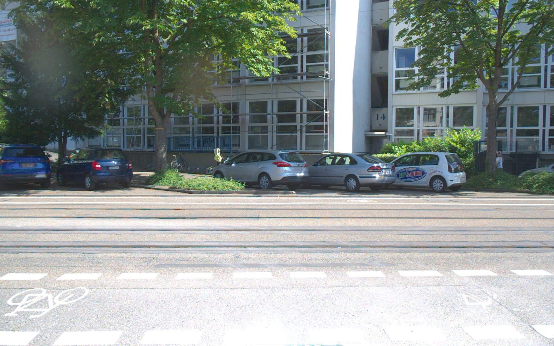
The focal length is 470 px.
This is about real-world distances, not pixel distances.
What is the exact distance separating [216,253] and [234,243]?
658 mm

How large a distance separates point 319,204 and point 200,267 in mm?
7011

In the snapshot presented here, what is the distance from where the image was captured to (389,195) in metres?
15.9

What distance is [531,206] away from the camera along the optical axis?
12.9m

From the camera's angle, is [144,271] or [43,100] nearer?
[144,271]

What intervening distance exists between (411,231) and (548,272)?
2.94 metres

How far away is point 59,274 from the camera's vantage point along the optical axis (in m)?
5.81

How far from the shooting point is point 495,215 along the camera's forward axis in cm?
1079

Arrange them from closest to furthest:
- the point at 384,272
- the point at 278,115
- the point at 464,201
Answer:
the point at 384,272
the point at 464,201
the point at 278,115

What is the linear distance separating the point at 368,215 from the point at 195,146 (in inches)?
751

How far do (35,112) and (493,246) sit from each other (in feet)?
67.5

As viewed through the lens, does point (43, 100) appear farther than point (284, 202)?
Yes

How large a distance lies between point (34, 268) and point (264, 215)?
17.5 ft

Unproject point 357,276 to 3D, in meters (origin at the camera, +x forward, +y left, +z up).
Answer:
(5.72, -0.93, -1.25)

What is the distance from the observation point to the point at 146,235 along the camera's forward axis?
8143mm

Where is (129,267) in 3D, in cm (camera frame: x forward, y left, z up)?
(609, 199, -122)

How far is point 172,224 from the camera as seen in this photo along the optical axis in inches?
366

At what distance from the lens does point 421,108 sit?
99.1 feet

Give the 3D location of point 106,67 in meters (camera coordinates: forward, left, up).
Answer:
(20.44, 7.68, 4.27)

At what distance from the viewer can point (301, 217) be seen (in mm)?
10455

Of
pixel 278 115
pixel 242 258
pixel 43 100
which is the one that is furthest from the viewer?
pixel 278 115

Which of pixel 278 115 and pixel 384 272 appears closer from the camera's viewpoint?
pixel 384 272

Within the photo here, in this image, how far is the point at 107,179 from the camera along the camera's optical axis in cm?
1666
